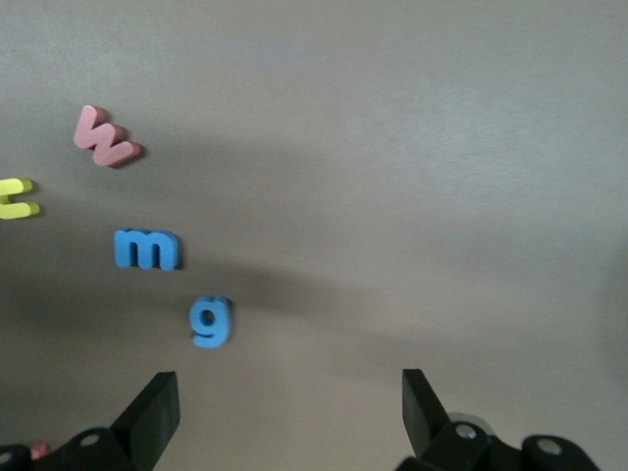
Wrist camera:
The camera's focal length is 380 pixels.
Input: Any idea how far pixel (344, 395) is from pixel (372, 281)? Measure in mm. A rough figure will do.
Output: about 86 millimeters
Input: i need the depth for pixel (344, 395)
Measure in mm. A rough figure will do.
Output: about 264 millimeters
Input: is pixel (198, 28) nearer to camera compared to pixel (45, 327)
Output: yes
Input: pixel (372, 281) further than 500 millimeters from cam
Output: no
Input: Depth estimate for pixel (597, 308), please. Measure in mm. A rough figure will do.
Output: about 250 millimeters
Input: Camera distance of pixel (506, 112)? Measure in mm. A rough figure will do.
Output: about 223 millimeters
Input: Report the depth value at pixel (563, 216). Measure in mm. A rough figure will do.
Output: about 237 millimeters
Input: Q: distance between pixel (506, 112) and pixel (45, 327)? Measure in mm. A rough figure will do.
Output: about 326 millimeters
